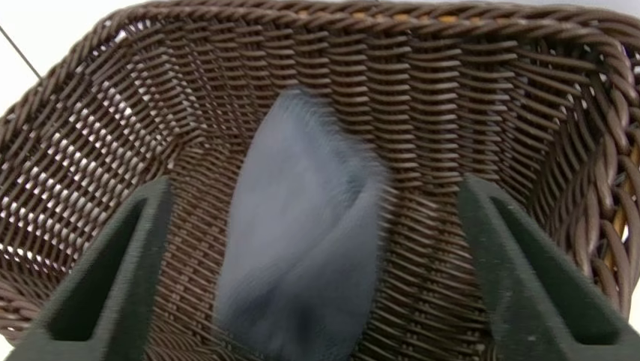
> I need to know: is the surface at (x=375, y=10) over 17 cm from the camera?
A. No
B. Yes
B
